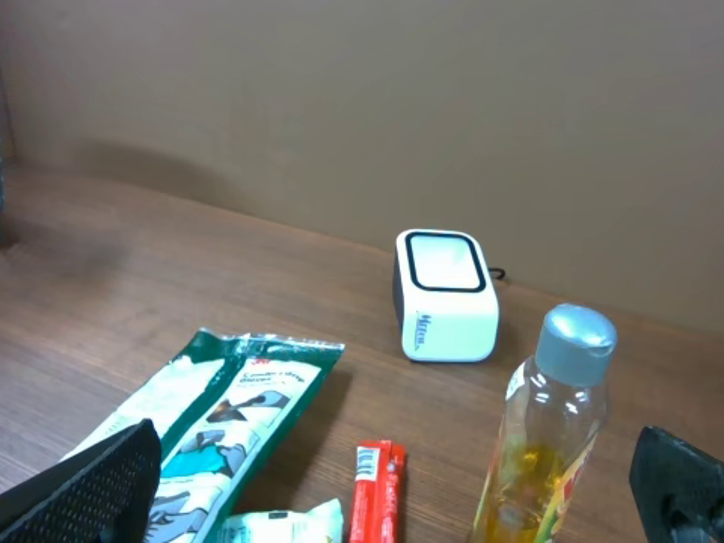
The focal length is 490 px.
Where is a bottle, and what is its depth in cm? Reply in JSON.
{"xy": [554, 420], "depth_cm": 20.8}
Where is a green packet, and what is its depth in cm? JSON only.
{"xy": [225, 400], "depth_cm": 34.1}
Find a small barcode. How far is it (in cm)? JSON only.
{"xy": [368, 453], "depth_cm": 32.9}
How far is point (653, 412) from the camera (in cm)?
42.3
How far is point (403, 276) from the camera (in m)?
0.457
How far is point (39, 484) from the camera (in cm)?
6.8
